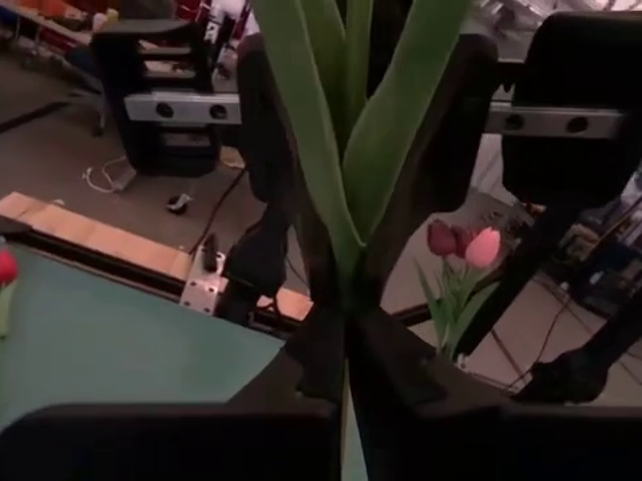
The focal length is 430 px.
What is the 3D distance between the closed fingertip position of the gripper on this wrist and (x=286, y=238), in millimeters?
507

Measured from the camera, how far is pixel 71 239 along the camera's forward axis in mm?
668

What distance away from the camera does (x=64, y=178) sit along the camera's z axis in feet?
8.253

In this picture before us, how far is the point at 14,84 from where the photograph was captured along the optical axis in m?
3.287

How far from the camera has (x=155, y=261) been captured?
72.3cm

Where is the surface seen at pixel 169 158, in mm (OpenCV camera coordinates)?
(-62, -33, 174)

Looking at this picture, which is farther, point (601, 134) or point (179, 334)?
point (179, 334)

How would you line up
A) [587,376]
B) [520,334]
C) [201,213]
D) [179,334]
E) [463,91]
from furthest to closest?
[520,334] > [201,213] > [587,376] > [179,334] > [463,91]

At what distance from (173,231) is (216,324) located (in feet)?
6.801

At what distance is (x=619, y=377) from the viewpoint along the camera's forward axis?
3748 mm

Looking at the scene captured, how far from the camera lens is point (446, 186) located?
145 millimetres

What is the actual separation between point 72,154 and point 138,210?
0.697 meters

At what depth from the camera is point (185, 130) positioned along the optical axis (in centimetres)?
16.6

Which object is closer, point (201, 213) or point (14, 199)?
point (14, 199)

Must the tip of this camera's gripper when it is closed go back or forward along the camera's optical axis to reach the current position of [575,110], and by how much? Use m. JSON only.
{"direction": "forward", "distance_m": 0.030}

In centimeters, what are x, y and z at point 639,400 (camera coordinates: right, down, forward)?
(258.2, 129.6, 352.2)

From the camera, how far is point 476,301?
583 millimetres

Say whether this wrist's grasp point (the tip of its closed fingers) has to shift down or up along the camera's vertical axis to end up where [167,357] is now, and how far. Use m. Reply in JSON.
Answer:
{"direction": "down", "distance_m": 0.132}

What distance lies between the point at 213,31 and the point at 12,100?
67.73 inches

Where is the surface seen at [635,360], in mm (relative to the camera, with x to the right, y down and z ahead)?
(3088, 1176, 4269)

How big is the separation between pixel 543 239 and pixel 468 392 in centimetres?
64.3

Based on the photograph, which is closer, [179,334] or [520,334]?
[179,334]

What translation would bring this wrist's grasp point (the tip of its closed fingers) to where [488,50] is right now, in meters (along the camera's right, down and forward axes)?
(0.040, -0.073, 0.013)

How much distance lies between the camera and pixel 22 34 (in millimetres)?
4086

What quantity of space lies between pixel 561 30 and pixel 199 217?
2.885 metres

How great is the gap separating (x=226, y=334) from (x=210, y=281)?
120mm

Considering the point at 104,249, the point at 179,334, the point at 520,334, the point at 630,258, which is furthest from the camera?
the point at 630,258
